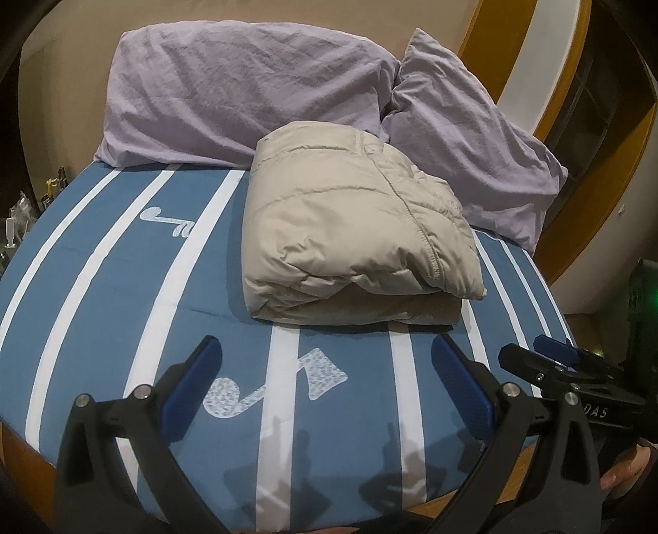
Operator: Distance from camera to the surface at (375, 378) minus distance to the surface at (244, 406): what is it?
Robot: ~51 mm
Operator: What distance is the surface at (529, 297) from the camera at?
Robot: ~432 mm
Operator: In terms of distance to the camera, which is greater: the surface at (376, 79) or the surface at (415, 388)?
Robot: the surface at (376, 79)
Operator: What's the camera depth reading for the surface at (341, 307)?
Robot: ~247 mm
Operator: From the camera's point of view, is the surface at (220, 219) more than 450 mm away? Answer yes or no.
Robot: no
